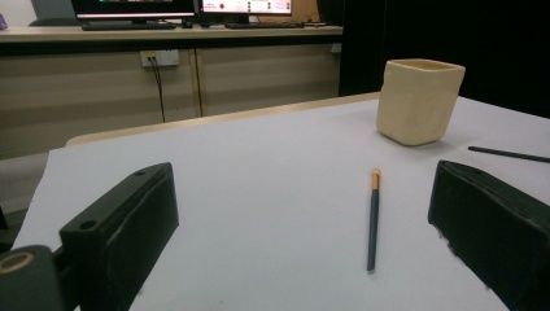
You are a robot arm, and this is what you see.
- Tell me the width of the cup at x=423, y=80 in the real world. Tell me briefly.
- Something like 10.0 cm.
